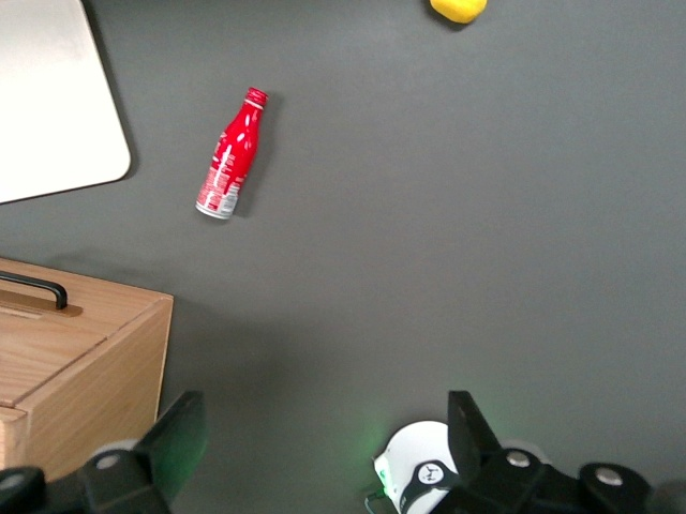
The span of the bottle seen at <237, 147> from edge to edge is 2.1 inches.
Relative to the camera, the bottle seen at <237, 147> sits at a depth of 22.9 inches.
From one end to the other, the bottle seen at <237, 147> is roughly 7.6 inches.
